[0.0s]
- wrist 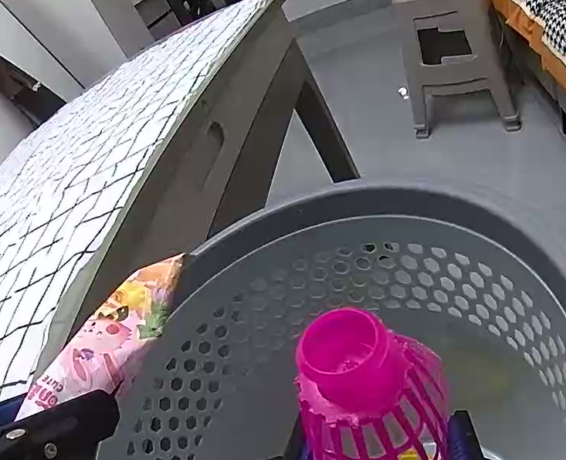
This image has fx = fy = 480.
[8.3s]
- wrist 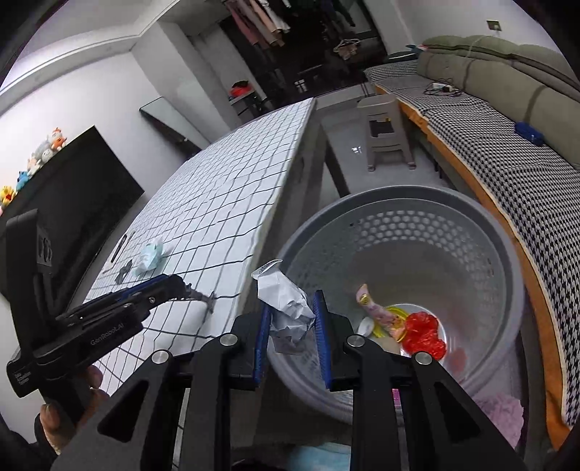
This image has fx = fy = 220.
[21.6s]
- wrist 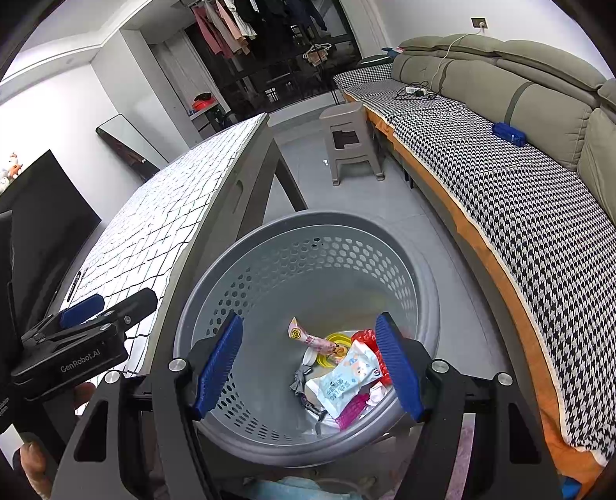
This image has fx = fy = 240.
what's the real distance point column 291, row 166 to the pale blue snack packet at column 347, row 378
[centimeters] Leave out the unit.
217.1
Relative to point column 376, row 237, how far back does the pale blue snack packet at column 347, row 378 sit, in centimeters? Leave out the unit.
6.1
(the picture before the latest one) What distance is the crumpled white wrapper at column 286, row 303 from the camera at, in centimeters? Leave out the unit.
11.1
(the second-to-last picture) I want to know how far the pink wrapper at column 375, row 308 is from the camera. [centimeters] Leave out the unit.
35.1
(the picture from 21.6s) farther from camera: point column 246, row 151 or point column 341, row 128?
point column 341, row 128
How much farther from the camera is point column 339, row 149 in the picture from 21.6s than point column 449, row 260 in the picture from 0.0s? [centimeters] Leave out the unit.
128.2
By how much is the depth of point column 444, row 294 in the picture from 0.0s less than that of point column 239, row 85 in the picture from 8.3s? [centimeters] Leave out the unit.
249.4
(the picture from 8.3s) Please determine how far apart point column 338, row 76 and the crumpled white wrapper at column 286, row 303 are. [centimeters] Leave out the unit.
383.6
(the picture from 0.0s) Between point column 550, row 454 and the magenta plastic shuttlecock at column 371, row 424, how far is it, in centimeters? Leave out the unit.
16.8
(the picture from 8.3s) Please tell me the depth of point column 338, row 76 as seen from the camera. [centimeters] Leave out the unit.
269.5
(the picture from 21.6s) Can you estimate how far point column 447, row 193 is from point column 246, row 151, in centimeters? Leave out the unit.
63.6
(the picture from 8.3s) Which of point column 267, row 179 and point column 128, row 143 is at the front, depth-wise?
point column 267, row 179
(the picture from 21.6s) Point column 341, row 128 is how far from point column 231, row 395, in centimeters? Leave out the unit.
153.2
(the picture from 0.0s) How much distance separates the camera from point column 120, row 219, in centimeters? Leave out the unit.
32.8
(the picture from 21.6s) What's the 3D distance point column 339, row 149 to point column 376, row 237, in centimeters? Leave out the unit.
145.2
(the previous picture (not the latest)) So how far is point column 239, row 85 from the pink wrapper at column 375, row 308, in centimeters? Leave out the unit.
369.4
